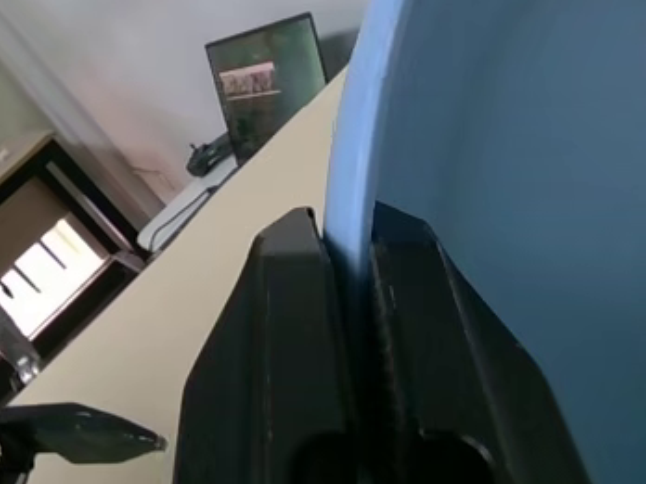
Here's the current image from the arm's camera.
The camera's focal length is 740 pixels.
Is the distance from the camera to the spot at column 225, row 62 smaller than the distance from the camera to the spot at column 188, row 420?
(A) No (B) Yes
A
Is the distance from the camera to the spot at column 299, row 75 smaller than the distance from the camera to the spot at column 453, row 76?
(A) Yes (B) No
B
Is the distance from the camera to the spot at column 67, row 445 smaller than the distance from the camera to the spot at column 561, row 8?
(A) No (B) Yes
A
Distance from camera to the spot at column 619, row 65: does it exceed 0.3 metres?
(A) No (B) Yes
A
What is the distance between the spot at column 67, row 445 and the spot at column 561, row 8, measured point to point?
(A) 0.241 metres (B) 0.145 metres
A
